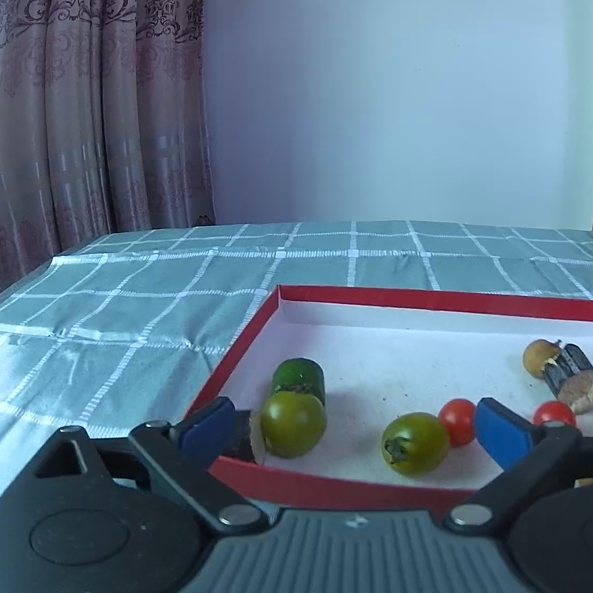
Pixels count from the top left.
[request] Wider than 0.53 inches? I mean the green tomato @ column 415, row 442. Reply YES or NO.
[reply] YES
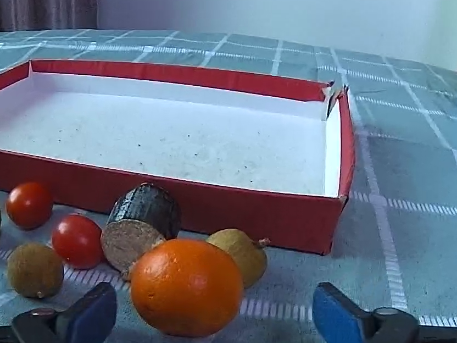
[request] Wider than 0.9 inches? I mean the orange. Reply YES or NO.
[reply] YES
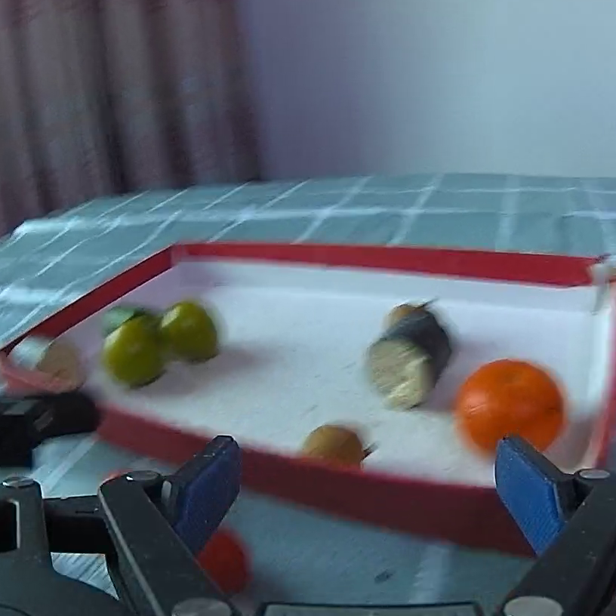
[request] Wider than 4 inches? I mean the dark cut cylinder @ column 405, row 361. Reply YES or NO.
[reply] NO
